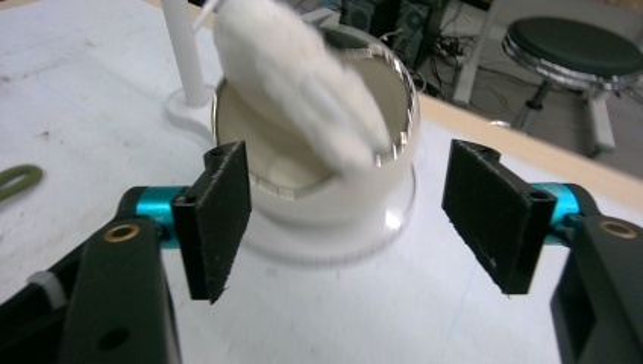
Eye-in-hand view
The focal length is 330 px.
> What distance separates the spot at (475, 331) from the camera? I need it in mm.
About 205 millimetres from the camera.
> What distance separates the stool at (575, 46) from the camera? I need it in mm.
About 757 millimetres from the camera.
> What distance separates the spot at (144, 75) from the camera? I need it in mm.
About 371 millimetres from the camera.
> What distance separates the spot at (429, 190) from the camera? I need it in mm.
About 283 millimetres from the camera.
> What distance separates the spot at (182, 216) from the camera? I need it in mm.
About 77 millimetres from the camera.
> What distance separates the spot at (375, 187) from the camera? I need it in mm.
About 186 millimetres from the camera.
